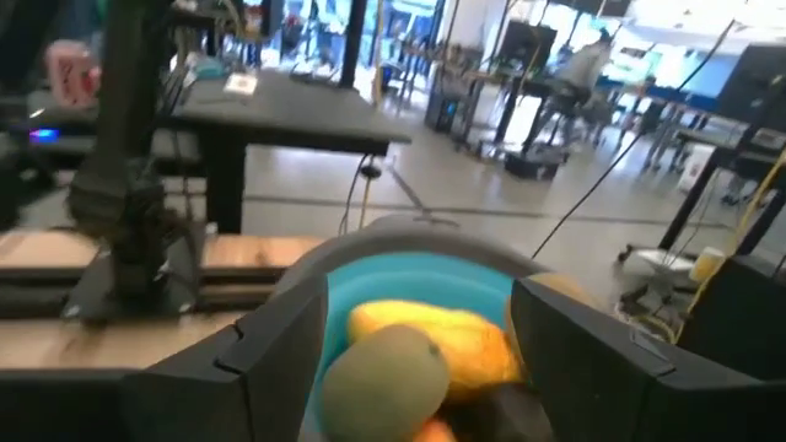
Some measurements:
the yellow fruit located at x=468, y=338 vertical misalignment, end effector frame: down: 8.7 centimeters
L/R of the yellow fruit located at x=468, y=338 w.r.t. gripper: right
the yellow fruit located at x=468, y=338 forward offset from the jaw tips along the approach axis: 9.6 centimeters
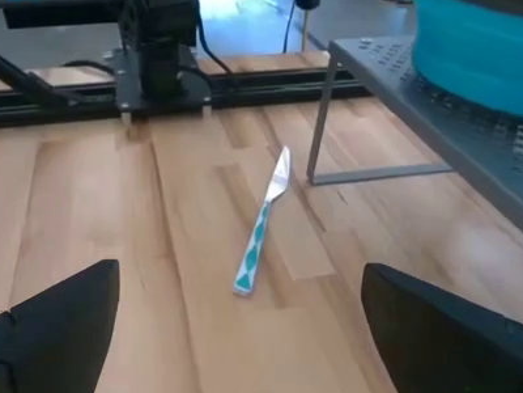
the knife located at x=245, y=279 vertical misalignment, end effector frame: down: 12.3 centimeters
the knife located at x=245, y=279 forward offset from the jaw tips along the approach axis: 20.7 centimeters
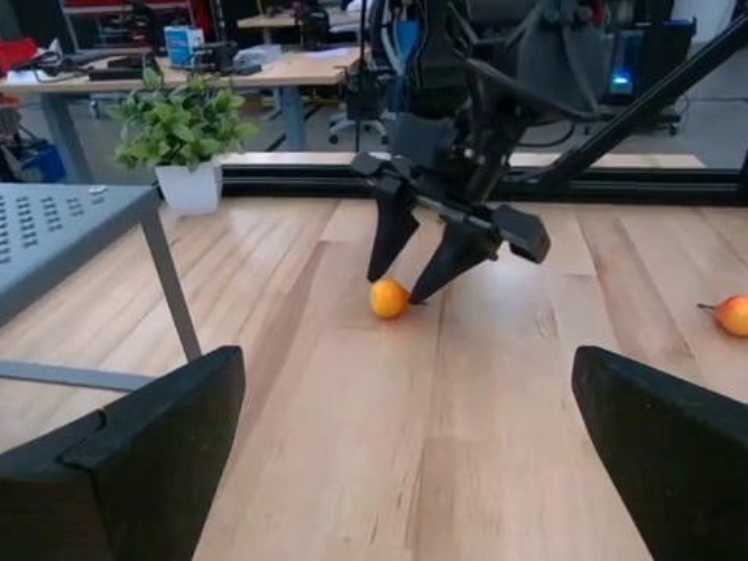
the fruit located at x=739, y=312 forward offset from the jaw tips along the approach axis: 24.6 centimeters
